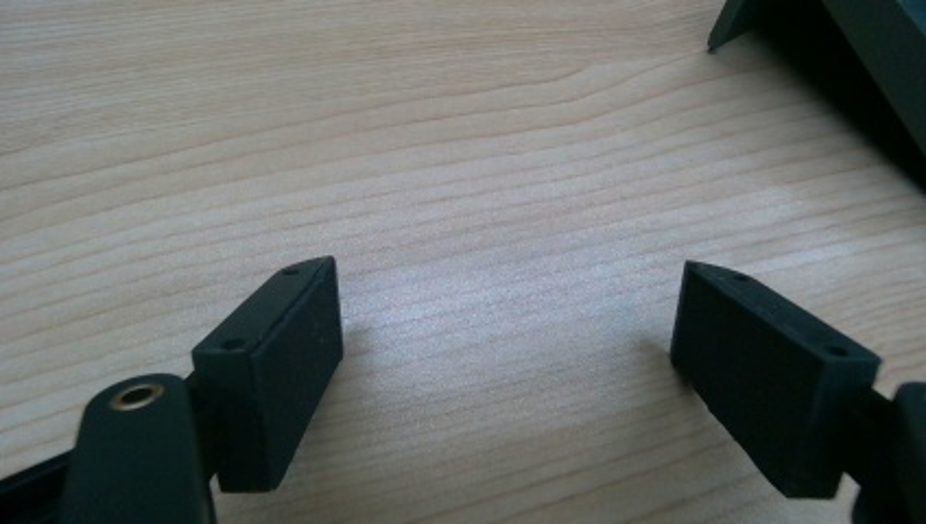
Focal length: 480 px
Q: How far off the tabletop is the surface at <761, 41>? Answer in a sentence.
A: Its height is 0.0 inches.
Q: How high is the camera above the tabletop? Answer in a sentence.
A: The camera is at 4.2 inches.
